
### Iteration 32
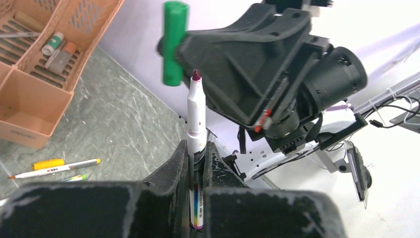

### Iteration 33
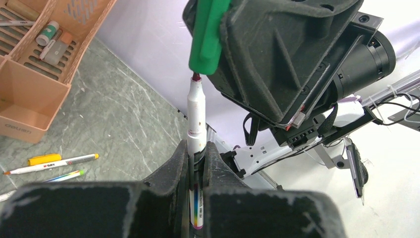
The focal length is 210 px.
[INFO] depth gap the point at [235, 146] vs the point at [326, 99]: 63 centimetres
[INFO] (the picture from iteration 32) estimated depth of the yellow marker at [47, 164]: 35 centimetres
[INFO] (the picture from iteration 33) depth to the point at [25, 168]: 31 centimetres
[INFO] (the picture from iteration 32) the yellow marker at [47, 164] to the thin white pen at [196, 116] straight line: 37 centimetres
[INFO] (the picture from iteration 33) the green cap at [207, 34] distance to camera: 7 centimetres
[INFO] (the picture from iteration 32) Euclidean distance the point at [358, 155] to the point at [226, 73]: 69 centimetres
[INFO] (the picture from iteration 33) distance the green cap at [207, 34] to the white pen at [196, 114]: 4 centimetres
